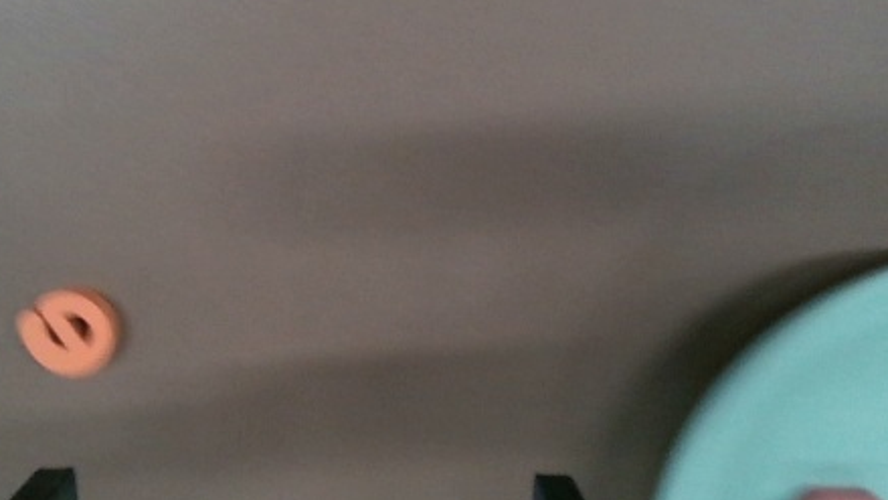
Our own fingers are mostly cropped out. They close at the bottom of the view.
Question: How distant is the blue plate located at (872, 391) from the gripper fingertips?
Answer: 196 millimeters.

